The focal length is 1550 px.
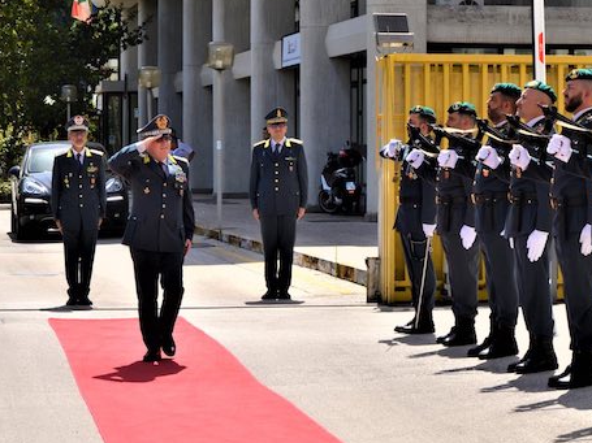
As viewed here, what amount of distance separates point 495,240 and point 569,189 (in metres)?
1.84

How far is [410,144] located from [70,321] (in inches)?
155

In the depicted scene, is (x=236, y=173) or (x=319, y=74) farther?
(x=236, y=173)

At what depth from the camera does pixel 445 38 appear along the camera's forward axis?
31.7 meters

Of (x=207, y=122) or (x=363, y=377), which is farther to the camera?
(x=207, y=122)

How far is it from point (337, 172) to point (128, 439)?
83.0 feet

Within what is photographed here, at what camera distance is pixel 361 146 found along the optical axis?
117 ft

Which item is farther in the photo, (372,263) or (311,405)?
(372,263)

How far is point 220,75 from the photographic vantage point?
30804mm

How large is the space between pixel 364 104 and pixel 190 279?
15.2 m

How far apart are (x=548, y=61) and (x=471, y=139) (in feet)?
11.0

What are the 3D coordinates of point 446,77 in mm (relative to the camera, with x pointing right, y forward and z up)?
(1610, 16467, 1541)

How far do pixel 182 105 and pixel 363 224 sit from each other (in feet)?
85.3

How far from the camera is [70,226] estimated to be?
16.8 m

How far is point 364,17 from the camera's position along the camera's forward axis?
32.5m

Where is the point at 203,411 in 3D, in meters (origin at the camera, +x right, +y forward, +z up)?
(-0.62, 10.37, -1.27)

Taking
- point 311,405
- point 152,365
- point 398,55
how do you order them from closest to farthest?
point 311,405 → point 152,365 → point 398,55

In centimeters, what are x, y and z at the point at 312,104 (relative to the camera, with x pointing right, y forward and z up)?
(40, 3632, 275)

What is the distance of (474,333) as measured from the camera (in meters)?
13.5

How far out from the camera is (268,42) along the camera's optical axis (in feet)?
137

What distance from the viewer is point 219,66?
30.7 metres

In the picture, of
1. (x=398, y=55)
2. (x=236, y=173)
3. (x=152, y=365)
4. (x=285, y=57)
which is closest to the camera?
(x=152, y=365)

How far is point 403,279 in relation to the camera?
1688 centimetres
